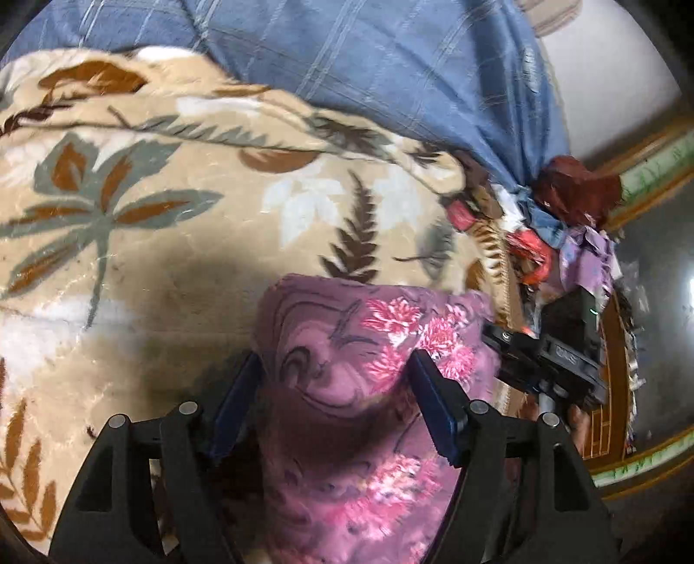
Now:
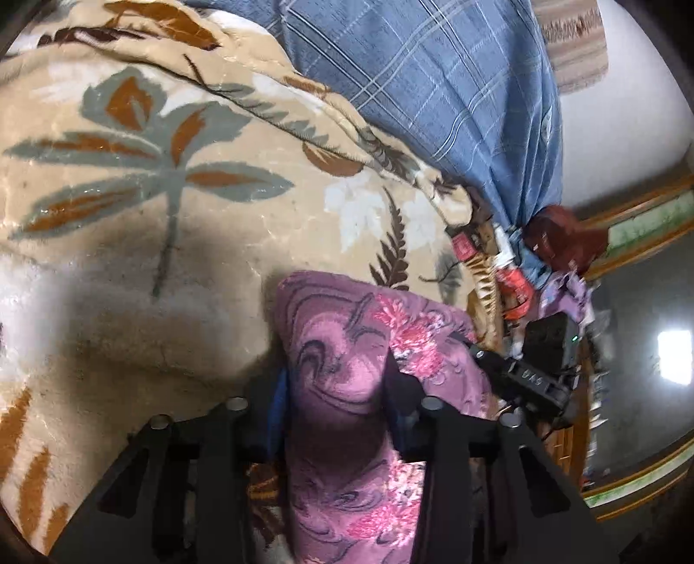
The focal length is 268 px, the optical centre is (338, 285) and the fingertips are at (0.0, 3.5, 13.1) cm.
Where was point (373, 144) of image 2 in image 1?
[325, 129]
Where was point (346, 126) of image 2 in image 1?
[290, 118]
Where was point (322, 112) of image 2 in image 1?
[259, 113]
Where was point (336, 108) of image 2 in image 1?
[275, 104]
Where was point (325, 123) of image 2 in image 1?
[264, 123]
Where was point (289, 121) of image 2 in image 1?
[220, 133]
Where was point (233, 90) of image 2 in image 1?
[159, 123]
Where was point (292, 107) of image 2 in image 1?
[221, 118]
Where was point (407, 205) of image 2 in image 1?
[379, 183]
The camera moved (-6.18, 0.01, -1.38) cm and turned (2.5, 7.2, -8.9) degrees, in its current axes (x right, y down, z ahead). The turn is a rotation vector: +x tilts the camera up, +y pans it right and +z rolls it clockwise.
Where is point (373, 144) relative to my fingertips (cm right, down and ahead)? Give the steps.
In image 1: (325, 129)
Lens distortion: noticeable, but triangulation still works here
With the camera's turn undone = (325, 129) rotated by (-2.5, -7.2, 8.9) degrees = (315, 140)
Disparity in x = 315 - 373 = -58 px
Pixels from centre = 315 - 338 = -23 px
Depth = (focal length * move right - pixels from centre * move ahead) / disparity = (268 * (-6.18) - (-23) * (-1.38)) / (-58) = (-1656.24 - 31.74) / (-58) = -1687.98 / (-58) = 29.1 cm
Right of the camera ~ 4.2 cm
Down from the camera ~ -17.2 cm
From the fingertips = (right, down, depth) - fingertips = (4.2, -17.2, 29.1) - (0.0, 3.5, 13.1) = (4.2, -20.7, 16.0) cm
Is that point where the fingertips would close? no
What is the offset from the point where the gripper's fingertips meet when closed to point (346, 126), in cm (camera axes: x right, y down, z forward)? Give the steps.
In image 1: (290, 118)
Lens distortion: too large to triangulate
Depth by eye ~ 24.3 cm
Right of the camera ~ 0.8 cm
Down from the camera ~ -16.6 cm
From the fingertips = (right, down, depth) - fingertips = (0.8, -16.6, 24.3) - (0.0, 3.5, 13.1) = (0.8, -20.1, 11.2) cm
Is that point where the fingertips would close? no
